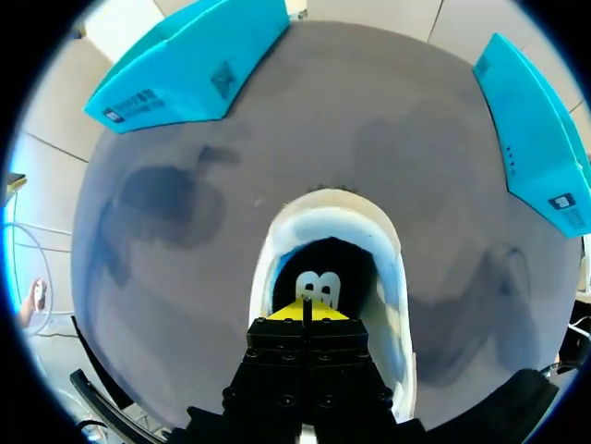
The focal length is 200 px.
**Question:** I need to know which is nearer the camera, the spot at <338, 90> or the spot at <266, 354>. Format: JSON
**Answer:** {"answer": "spot at <266, 354>"}

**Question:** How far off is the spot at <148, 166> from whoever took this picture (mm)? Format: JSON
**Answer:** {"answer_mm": 217}

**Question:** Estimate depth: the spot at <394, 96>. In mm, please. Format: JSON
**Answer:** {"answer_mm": 193}

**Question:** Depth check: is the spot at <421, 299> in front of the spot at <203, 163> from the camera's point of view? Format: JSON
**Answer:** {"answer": true}

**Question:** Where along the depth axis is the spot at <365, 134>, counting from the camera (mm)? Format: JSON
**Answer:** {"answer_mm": 189}

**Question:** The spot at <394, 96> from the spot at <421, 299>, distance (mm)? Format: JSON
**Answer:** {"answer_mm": 243}

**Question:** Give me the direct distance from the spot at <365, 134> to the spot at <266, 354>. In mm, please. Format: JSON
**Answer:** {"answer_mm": 211}

